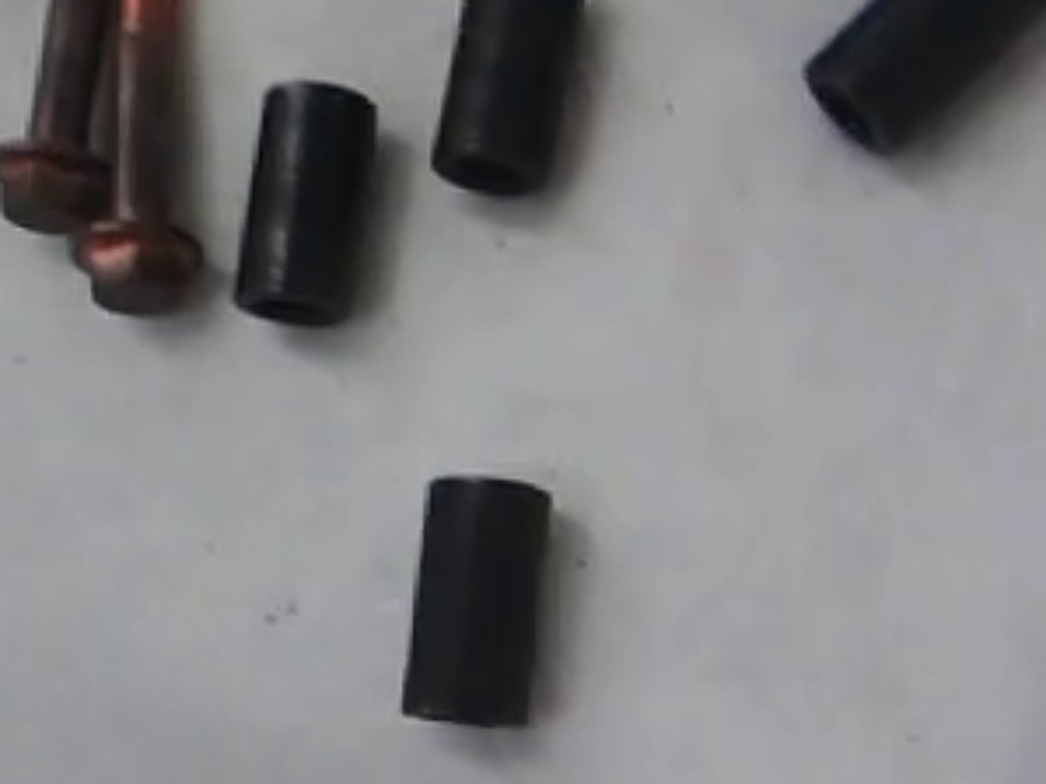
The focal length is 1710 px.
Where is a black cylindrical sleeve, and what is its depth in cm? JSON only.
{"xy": [484, 596], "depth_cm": 23.7}
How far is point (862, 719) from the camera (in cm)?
22.9
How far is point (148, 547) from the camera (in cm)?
26.6
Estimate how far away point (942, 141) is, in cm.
24.1
